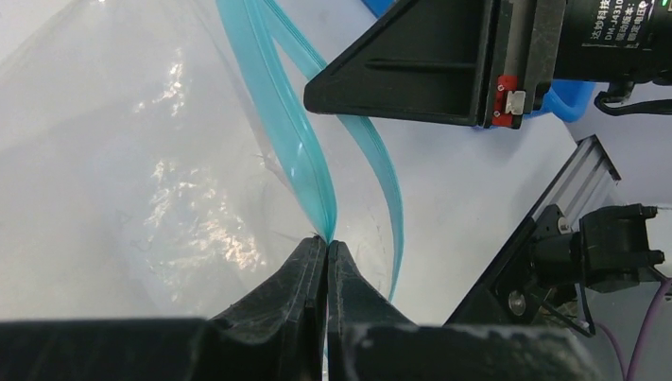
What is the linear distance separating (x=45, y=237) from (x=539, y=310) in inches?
20.32

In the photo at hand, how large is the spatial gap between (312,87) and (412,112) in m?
0.048

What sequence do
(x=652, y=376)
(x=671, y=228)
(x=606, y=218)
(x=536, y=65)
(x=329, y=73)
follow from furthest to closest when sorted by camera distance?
(x=652, y=376), (x=606, y=218), (x=671, y=228), (x=329, y=73), (x=536, y=65)

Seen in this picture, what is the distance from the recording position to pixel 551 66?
15.2cm

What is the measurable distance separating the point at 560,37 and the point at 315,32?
1.075 ft

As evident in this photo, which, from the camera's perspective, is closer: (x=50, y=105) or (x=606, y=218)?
(x=50, y=105)

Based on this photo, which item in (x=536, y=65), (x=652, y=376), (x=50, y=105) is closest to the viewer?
(x=536, y=65)

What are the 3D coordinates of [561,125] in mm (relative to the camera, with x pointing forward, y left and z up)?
(657, -365, 105)

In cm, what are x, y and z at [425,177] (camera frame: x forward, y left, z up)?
(47.1, -10.3, 1.5)

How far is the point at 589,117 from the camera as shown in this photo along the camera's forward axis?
69.1 centimetres

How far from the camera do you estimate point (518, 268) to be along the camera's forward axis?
0.499 meters

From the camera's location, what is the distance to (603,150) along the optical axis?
0.697m

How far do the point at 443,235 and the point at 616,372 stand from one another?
1.160 feet

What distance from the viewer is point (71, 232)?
28.5cm

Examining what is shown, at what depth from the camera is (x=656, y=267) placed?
0.398 metres

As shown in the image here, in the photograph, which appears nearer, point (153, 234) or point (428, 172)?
point (153, 234)

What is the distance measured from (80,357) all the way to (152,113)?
1.111 feet

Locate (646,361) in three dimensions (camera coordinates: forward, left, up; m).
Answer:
(0.601, -0.470, -0.259)

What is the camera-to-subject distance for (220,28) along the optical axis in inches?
15.23

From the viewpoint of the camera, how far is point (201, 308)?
0.313 metres

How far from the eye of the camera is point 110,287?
287mm

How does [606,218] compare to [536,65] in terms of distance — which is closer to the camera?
[536,65]

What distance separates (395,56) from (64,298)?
0.263 metres
